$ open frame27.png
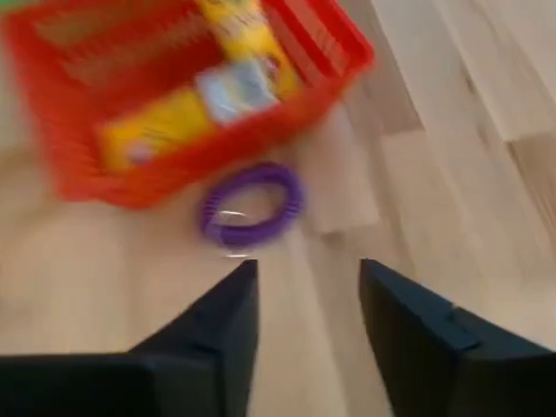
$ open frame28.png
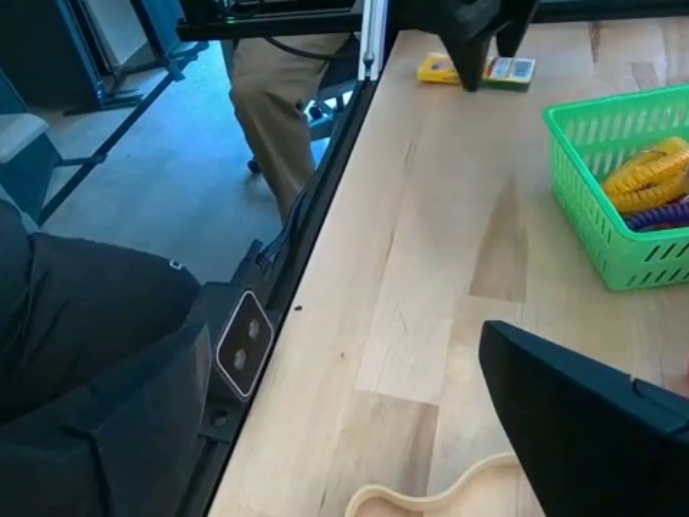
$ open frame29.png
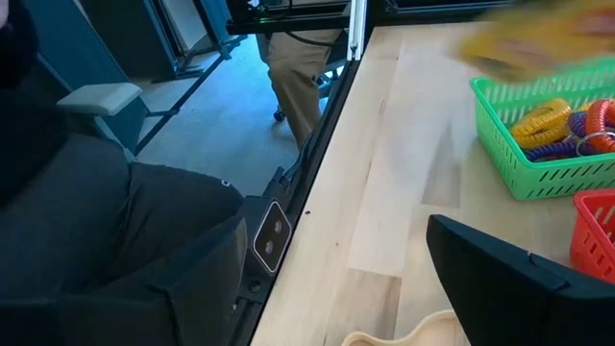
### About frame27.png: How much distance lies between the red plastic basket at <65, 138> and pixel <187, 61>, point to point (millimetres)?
~97 mm

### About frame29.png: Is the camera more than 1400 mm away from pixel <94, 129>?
No

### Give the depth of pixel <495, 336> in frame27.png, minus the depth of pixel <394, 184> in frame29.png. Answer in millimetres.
-225 mm

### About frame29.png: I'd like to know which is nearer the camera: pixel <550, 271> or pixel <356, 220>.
Pixel <550, 271>

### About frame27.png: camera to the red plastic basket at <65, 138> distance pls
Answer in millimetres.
~175 mm

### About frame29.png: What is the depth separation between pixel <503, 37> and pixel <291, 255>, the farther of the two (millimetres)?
~129 mm

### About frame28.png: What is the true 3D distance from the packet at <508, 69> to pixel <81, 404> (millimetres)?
~430 mm

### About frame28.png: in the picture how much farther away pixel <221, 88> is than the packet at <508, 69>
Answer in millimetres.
~1907 mm

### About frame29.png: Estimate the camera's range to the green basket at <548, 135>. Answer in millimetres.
~253 mm

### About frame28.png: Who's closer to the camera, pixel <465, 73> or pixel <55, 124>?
Pixel <465, 73>

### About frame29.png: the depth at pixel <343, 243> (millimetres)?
~256 mm

